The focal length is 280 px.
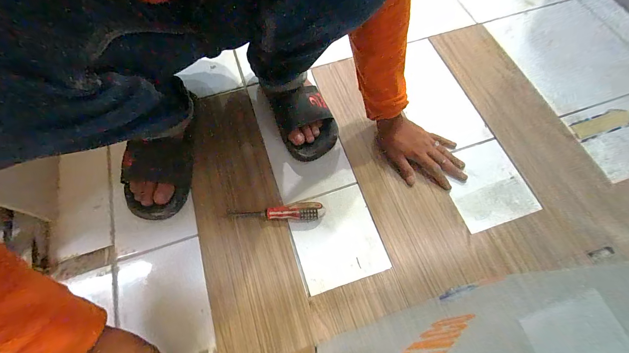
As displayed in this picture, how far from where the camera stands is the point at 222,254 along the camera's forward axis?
481mm

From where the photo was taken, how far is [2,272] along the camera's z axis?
28.4 centimetres

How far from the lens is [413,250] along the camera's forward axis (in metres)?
0.490

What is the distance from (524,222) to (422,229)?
18.8 centimetres

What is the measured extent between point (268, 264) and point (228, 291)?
0.251 ft

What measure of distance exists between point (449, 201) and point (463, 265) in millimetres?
116

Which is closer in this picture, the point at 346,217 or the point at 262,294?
the point at 262,294

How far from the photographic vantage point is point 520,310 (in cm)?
45.4

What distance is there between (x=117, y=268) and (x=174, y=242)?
10.1cm

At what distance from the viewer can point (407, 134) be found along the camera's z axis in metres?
0.536

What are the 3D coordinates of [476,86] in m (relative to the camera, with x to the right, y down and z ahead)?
(0.367, -0.204, 0.626)

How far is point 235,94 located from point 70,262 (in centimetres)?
43.9

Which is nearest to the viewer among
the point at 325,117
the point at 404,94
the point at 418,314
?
the point at 418,314

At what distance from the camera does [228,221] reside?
19.86 inches

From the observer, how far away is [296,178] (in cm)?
54.5

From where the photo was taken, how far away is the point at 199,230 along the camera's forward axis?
499mm

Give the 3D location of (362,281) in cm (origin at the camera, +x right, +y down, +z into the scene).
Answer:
(8.1, 17.8, 46.6)

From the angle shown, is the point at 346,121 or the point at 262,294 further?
the point at 346,121

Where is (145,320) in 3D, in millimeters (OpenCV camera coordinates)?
(-272, 231, 445)

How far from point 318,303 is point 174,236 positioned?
28.0 cm

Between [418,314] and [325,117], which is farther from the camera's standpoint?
[325,117]

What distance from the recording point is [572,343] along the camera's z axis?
0.497 metres

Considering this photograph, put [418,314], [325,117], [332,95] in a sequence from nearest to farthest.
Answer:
[418,314] < [325,117] < [332,95]
